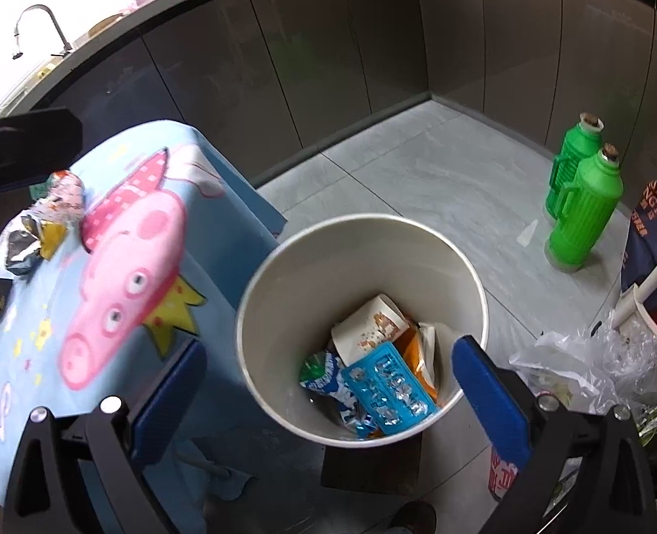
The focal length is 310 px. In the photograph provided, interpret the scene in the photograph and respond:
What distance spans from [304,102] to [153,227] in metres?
0.966

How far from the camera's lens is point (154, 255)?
17.3 centimetres

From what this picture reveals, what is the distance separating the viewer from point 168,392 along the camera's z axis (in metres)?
0.079

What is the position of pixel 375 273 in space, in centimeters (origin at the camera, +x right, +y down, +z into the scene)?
(5.2, 0.7, 33.4)

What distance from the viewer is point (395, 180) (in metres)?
0.978

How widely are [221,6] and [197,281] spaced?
888 mm

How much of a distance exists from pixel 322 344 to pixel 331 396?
7.1 centimetres

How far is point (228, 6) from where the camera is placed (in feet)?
1.991

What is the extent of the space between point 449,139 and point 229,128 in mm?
819

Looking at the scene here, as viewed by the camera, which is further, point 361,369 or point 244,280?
point 361,369

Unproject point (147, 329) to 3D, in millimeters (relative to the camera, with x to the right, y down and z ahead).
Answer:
(-105, 37, 151)

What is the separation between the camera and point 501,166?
0.908m

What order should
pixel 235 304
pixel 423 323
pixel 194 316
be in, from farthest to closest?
pixel 423 323 > pixel 235 304 > pixel 194 316

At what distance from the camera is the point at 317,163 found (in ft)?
3.713

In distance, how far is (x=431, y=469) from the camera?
50.2 cm

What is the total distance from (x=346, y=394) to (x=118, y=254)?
0.870 ft

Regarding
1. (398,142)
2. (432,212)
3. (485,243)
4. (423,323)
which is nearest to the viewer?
(423,323)

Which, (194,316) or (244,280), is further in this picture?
(244,280)

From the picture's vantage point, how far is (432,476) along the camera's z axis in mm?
491

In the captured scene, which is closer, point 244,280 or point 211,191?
point 211,191

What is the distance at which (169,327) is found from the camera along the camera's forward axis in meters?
0.163

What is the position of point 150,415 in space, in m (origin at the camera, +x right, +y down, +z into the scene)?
(-0.049, 0.042, 0.066)

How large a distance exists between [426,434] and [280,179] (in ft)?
3.233
